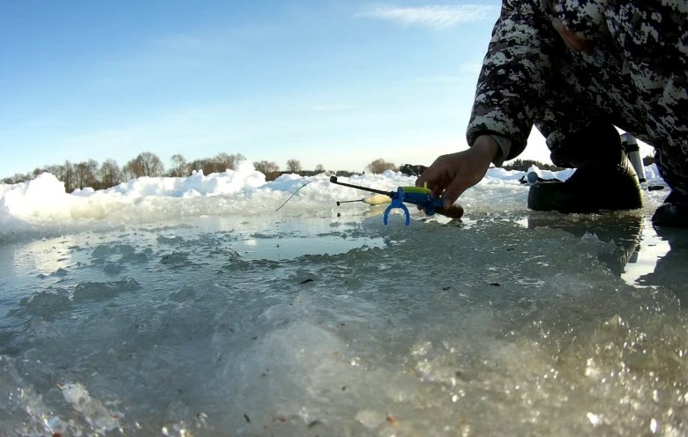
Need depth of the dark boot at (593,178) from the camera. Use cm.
152.1 cm.
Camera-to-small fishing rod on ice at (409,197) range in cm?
97.0 cm.
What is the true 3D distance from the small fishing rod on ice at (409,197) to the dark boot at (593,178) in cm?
78.0 cm.
